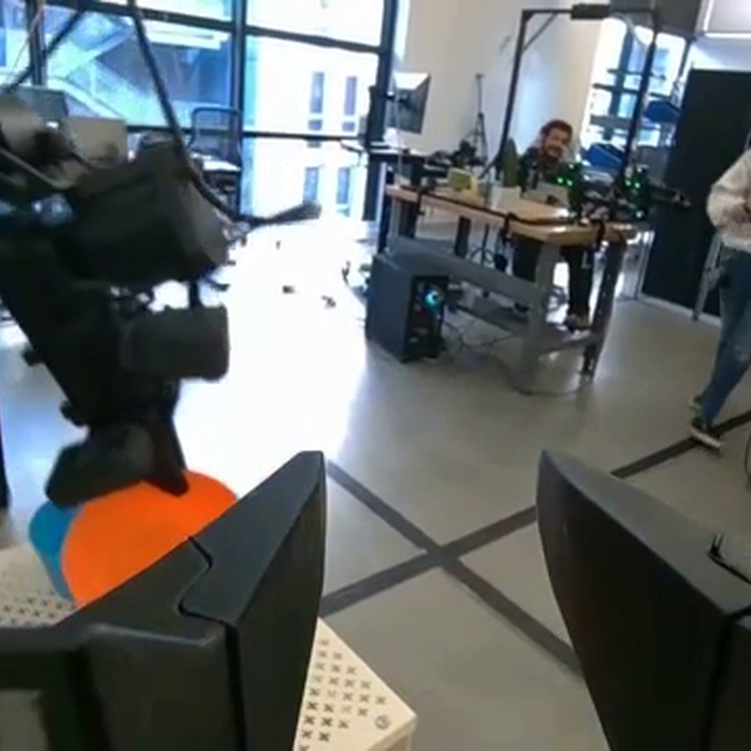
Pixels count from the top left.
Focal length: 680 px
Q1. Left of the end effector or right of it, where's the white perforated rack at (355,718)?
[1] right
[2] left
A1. 2

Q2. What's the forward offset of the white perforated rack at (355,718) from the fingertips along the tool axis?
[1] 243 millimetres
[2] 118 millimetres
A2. 1

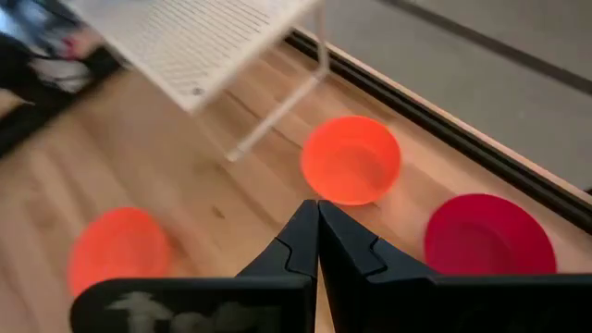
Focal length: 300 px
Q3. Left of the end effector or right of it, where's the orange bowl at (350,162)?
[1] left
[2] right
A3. 2

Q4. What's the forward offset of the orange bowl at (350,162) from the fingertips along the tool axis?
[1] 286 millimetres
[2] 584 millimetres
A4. 1

